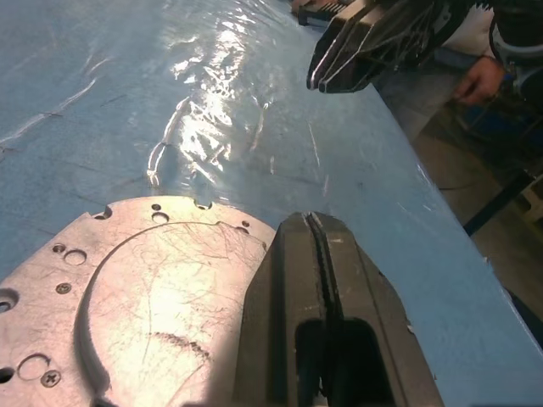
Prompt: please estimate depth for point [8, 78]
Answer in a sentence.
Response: The depth of point [8, 78] is 18.0 cm.

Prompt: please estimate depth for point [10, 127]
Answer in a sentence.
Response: The depth of point [10, 127] is 15.7 cm.

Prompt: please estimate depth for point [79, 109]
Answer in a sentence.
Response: The depth of point [79, 109] is 18.4 cm.

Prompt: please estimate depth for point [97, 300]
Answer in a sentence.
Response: The depth of point [97, 300] is 8.4 cm.

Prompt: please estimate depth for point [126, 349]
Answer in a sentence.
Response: The depth of point [126, 349] is 7.7 cm.

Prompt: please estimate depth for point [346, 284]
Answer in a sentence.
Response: The depth of point [346, 284] is 6.5 cm.

